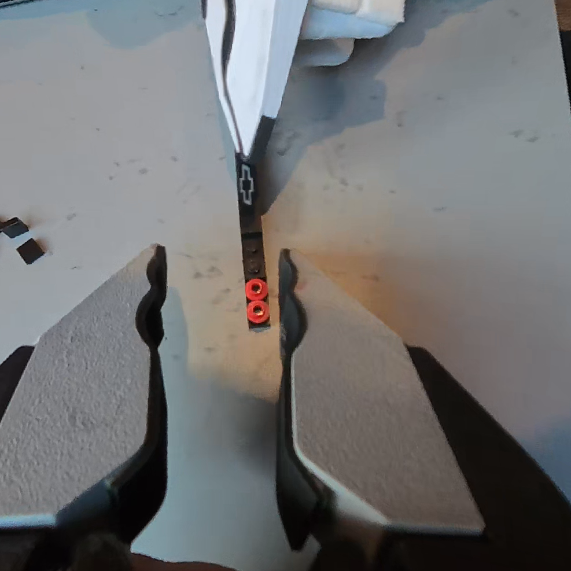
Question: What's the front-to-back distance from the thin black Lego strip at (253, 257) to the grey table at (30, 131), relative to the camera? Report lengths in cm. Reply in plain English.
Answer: Depth difference is 2.8 cm.

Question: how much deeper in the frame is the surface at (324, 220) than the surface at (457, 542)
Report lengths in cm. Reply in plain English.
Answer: My estimate is 11.4 cm.

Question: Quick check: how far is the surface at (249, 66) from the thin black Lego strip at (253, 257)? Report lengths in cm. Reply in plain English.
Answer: I get 6.2 cm.

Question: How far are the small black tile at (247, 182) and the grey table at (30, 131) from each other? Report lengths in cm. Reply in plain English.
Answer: Around 10.8 cm.

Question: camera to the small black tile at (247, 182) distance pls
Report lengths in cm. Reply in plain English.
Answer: Looks like 16.4 cm.

